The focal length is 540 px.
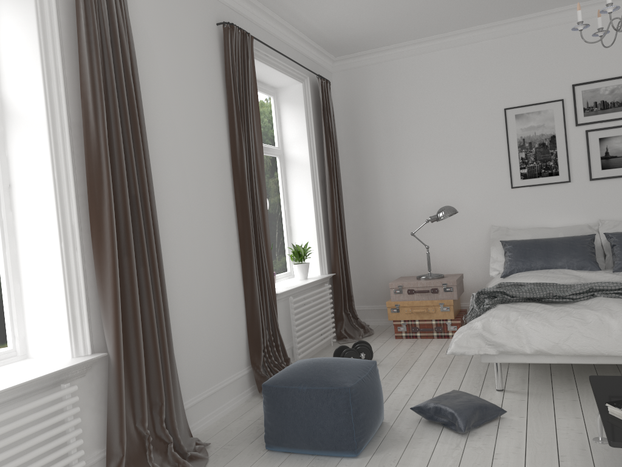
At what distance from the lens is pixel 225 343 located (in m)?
3.66

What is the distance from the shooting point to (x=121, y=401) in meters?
2.52

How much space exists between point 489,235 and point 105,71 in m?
4.16

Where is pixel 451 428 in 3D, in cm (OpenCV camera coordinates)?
(76, 106, 292)

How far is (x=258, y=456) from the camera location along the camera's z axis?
9.35 ft

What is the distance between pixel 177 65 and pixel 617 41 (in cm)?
413

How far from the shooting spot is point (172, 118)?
10.9 feet

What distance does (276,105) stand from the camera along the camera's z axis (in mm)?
5470

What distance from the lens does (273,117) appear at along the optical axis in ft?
17.9

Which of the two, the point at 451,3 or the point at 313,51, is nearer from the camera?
the point at 451,3

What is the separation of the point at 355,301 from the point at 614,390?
3.83m

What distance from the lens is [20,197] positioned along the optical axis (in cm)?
258

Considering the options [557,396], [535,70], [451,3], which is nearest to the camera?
[557,396]

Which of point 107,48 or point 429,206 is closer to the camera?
point 107,48

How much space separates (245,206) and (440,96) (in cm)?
285

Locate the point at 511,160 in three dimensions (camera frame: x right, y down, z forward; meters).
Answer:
(2.02, -0.73, 5.45)

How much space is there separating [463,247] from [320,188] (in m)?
1.64

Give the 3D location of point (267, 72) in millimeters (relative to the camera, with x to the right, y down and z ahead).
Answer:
(-394, -1463, 4887)

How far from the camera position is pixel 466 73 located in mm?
5575

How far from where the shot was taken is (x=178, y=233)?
3284mm

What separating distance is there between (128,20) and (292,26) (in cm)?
237

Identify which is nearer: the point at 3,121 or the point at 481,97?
the point at 3,121

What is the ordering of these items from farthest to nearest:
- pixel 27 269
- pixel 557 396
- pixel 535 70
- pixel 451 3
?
pixel 535 70 > pixel 451 3 > pixel 557 396 > pixel 27 269
